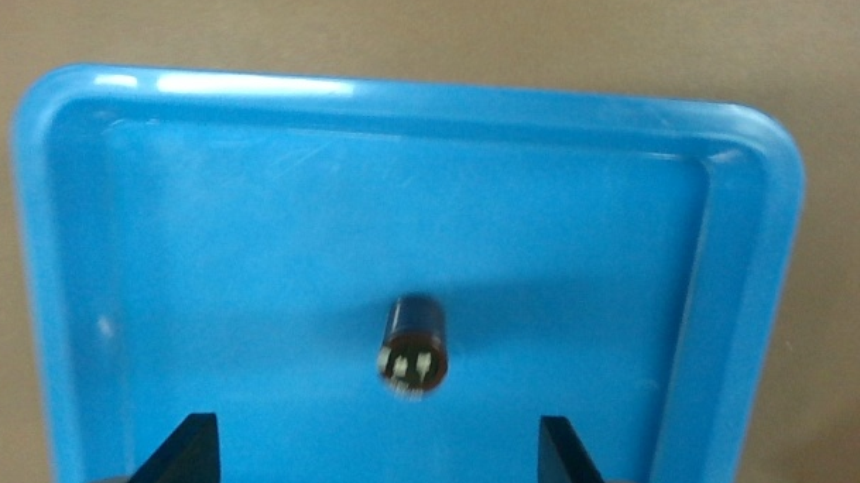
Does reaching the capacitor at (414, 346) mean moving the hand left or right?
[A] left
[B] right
[B] right
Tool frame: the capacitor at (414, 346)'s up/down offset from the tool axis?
Up by 12mm
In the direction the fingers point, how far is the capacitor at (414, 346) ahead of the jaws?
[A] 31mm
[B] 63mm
[B] 63mm
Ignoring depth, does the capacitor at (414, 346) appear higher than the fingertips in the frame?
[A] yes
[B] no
[A] yes
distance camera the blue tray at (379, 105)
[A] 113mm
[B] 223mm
[B] 223mm
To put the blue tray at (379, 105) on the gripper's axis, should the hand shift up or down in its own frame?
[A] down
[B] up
[B] up
